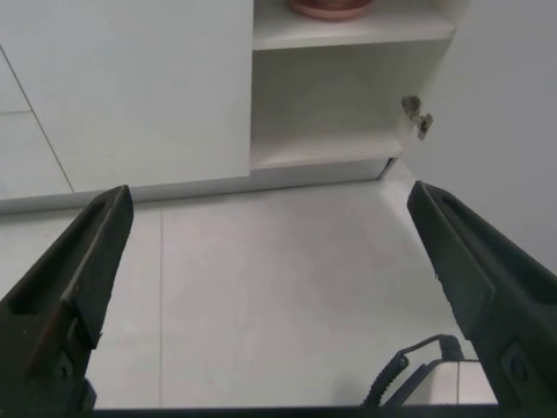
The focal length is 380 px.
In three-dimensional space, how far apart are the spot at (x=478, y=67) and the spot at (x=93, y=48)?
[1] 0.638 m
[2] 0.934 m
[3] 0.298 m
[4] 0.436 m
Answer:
[1] 0.638 m
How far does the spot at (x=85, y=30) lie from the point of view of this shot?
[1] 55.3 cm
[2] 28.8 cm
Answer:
[1] 55.3 cm
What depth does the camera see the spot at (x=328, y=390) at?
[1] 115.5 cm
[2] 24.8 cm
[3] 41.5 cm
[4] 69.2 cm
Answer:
[4] 69.2 cm
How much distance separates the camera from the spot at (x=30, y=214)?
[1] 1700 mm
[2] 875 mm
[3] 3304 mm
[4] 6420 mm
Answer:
[2] 875 mm
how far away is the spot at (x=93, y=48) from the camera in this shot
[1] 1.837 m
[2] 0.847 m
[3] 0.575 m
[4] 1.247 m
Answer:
[3] 0.575 m
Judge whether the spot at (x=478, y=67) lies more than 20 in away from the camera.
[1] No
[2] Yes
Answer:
[2] Yes
